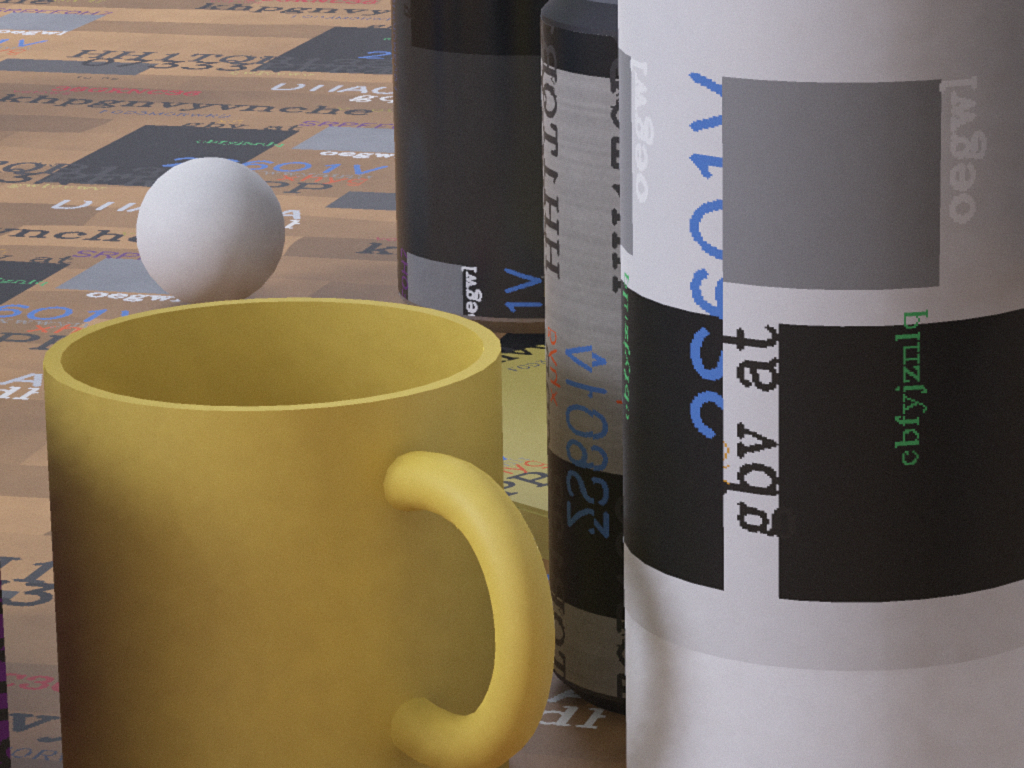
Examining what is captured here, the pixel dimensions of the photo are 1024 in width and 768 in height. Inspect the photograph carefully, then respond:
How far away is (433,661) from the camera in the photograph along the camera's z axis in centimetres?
67.5

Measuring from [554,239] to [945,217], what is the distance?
0.12 metres

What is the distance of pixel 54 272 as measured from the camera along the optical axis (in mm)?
1098

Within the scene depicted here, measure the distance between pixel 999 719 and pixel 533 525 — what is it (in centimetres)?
20.2

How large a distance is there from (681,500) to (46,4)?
3.107ft

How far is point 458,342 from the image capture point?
27.93 inches

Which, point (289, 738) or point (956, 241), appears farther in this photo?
point (289, 738)

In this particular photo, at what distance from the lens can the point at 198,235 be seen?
103.2 centimetres

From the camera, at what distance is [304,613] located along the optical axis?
66.2 centimetres

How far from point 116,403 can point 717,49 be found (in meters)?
0.12

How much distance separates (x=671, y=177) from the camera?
2.066ft

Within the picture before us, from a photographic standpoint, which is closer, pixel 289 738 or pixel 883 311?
pixel 883 311

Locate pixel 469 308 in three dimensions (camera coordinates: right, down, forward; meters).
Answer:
(-0.011, -0.020, 1.019)

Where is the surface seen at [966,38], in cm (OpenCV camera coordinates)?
(7.1, -5.4, 61.2)

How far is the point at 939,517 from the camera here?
2.068 ft

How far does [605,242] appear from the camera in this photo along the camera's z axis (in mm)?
709

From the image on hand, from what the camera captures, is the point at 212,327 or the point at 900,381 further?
the point at 212,327

